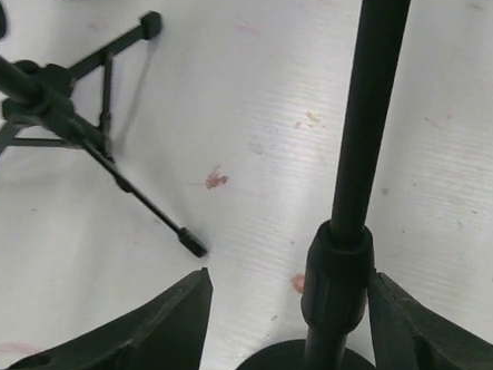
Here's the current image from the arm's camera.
Q: Swinging the camera to the right, is the tripod stand at (39,90) lost from view earlier or later than the middle of the current shot?
A: earlier
Q: Which way should the gripper drift, right or left, to bump into the tripod stand at (39,90)?
A: left
